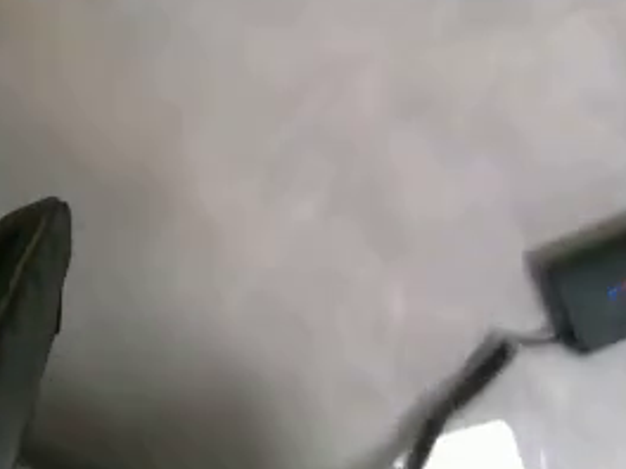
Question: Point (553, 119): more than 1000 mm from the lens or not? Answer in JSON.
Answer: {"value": false}

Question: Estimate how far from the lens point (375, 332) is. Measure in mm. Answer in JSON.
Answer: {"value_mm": 756}

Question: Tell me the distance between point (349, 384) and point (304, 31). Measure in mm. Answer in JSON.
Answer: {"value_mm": 366}

